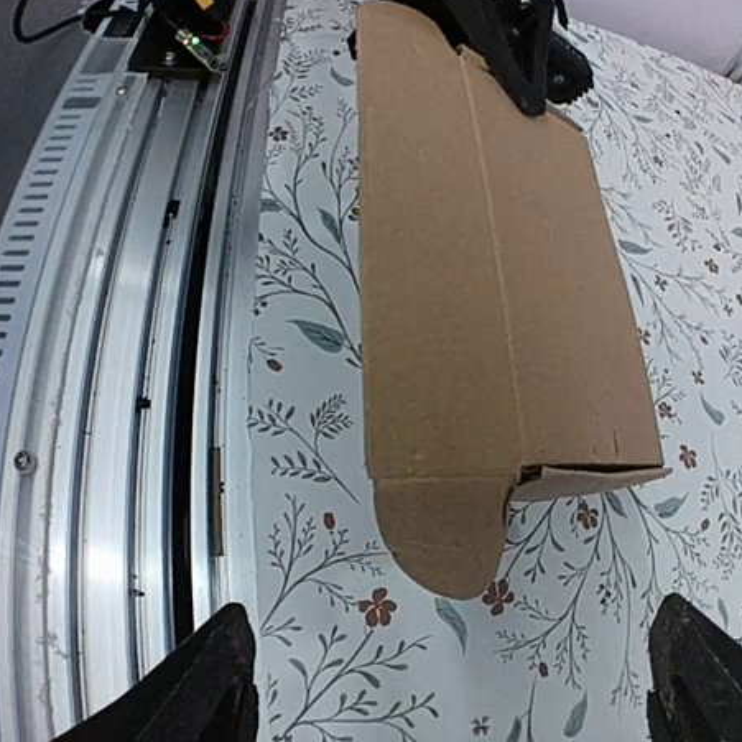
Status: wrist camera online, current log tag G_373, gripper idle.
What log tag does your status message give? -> The log tag is G_373.
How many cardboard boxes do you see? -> Just one
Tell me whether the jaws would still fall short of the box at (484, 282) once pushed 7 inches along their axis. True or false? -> false
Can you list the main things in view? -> Cardboard box, floral-patterned surface, metal rails, black gripper parts, wiring
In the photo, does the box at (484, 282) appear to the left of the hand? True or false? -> false
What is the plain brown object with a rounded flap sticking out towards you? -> It is a cardboard box.
